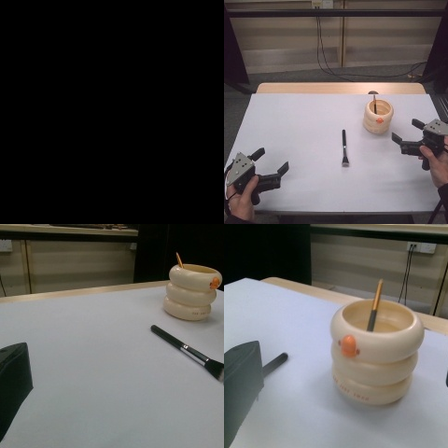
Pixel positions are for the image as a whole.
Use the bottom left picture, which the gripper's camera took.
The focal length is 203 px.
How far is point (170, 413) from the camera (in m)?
0.215
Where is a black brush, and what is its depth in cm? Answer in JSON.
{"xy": [185, 350], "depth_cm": 31.1}
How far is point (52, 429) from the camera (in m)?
0.187
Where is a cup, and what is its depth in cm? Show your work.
Location: (192, 291)
Edges: (169, 282), (213, 299)
Size in the image = sqrt((213 - 169)^2 + (299 - 282)^2) = 47 px
Actual size ≈ 9.3 cm
Depth = focal length * actual size / size in the image = 203 * 9.3 / 47 = 40.2 cm
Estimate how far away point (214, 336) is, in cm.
37.2
